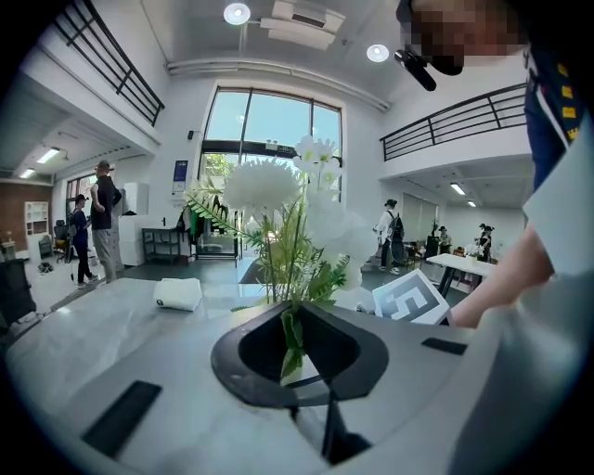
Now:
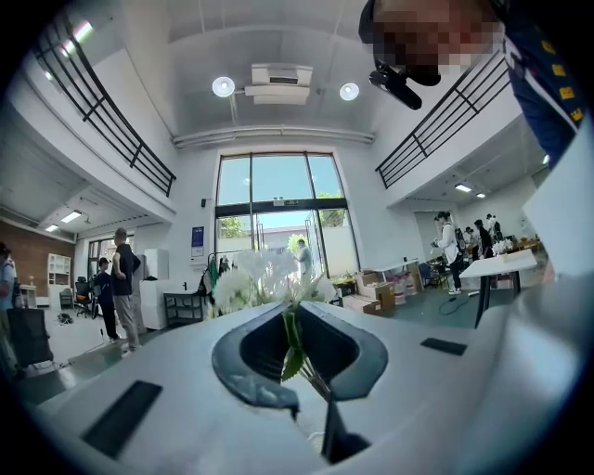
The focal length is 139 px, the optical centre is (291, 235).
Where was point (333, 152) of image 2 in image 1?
[342, 108]
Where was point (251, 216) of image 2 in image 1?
[239, 156]
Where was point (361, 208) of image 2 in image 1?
[355, 173]
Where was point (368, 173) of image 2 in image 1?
[372, 140]
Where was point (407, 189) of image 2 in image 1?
[405, 168]
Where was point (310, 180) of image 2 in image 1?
[310, 131]
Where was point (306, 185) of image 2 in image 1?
[305, 134]
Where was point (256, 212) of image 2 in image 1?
[246, 153]
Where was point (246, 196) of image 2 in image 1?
[238, 133]
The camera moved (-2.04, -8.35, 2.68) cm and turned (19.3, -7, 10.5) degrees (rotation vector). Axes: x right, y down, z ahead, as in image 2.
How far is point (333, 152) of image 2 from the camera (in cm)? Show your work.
In image 1: (342, 108)
Lens distortion: too large to triangulate
Estimated depth ≈ 340.3 cm
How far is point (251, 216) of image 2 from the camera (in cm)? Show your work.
In image 1: (239, 156)
Lens distortion: too large to triangulate
Estimated depth ≈ 295.2 cm
